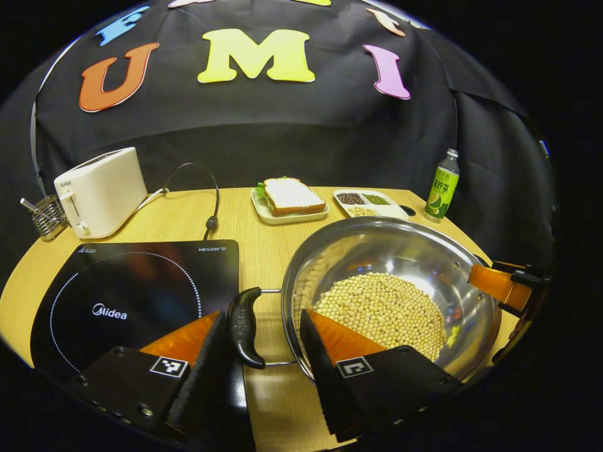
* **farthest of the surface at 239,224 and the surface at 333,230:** surface at 239,224
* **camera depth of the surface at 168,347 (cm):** 7.2
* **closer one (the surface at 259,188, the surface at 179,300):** surface at 179,300
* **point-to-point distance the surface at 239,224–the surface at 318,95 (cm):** 48.9
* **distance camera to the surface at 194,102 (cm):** 39.7
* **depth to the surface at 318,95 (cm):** 47.8
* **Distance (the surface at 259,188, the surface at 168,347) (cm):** 40.4
